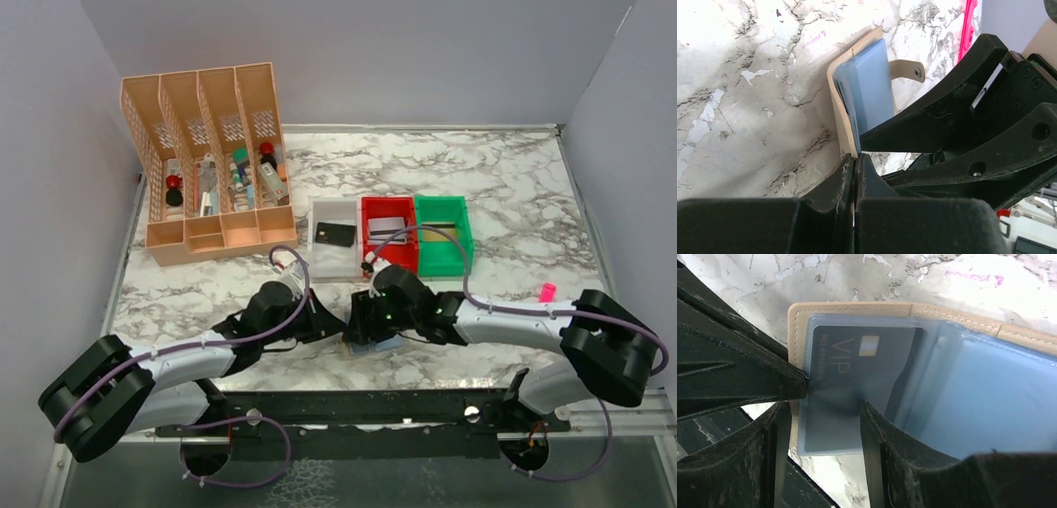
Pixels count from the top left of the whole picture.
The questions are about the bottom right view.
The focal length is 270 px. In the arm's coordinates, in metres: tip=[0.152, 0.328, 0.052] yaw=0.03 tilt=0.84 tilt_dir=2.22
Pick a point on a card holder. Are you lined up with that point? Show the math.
Card holder: at (1002, 390)
Where the gripper would land, going straight down: (824, 407)
Offset right in the image ~ 0.084 m
Offset up in the image ~ 0.016 m
Image right, in the arm's axes = (cos(yaw), sin(yaw)) = (cos(0.03), sin(0.03)) = (1.000, 0.030)
Image up, in the arm's axes = (-sin(yaw), cos(yaw)) = (-0.030, 1.000)
Move = offset right * image right + offset up * image up = 0.084 * (1.000, 0.030) + 0.016 * (-0.030, 1.000) = (0.084, 0.019) m
New position = tip + move = (0.152, 0.328) + (0.084, 0.019) = (0.236, 0.347) m
Distance to move = sqrt(0.084**2 + 0.019**2) = 0.086 m
Lined up (within 0.02 m)? 0.086 >= 0.02, so no
